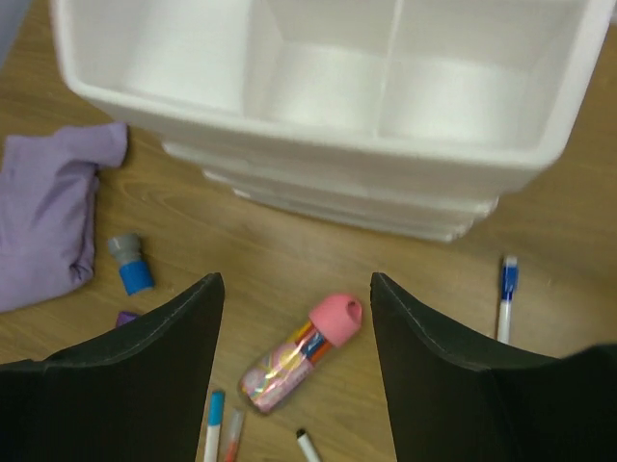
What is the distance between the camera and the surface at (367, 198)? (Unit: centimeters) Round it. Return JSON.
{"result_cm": 25}
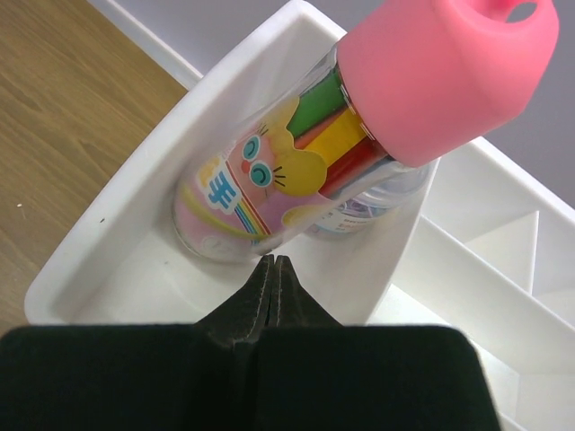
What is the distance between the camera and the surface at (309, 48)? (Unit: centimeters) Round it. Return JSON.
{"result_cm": 17}
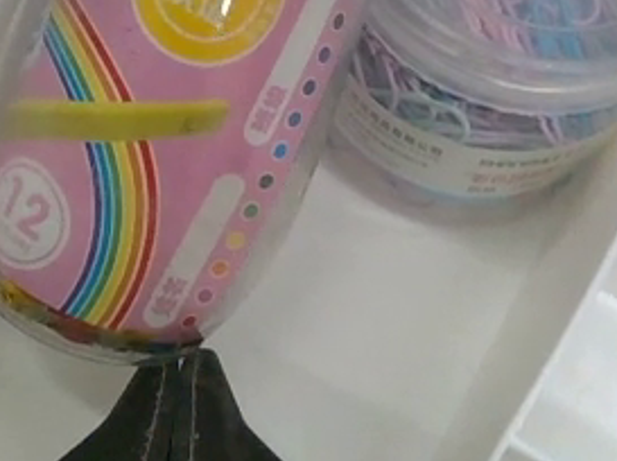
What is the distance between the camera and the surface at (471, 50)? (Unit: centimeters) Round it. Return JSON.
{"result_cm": 15}
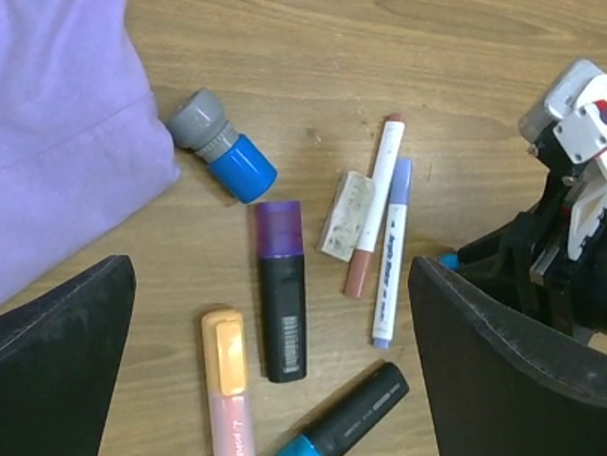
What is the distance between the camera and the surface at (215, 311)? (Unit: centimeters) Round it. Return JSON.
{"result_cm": 33}
